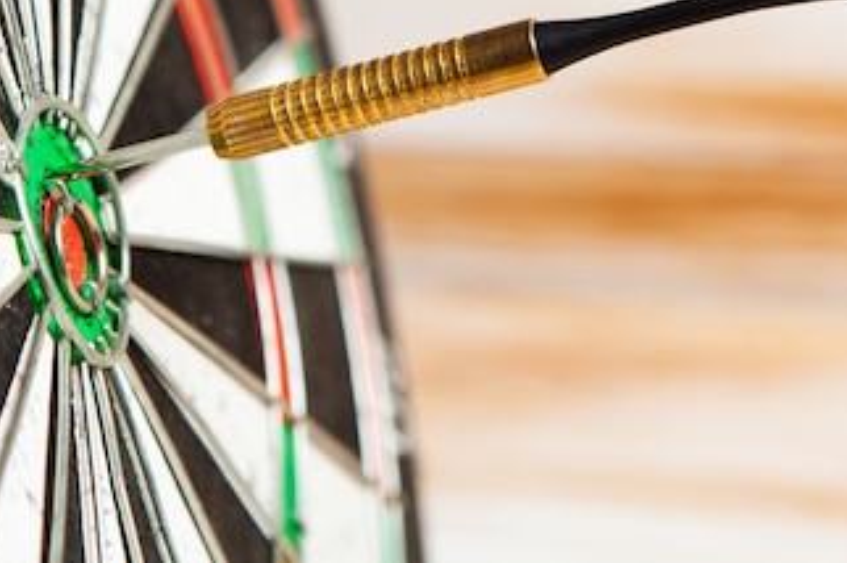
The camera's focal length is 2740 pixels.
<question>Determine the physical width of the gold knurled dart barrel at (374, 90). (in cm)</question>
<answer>Approximately 0.7 cm</answer>
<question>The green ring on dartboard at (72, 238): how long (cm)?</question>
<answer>Approximately 3.3 cm</answer>
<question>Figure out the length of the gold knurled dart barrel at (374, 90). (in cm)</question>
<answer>Approximately 4.1 cm</answer>
